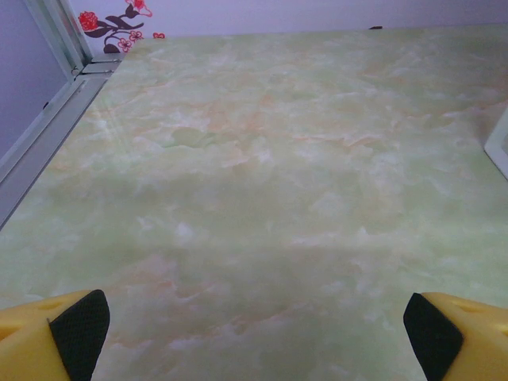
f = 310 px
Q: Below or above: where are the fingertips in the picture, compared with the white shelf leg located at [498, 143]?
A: below
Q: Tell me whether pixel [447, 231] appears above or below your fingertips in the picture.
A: above
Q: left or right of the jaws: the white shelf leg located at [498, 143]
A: right
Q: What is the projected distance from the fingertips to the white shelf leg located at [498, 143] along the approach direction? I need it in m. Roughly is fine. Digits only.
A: 0.16
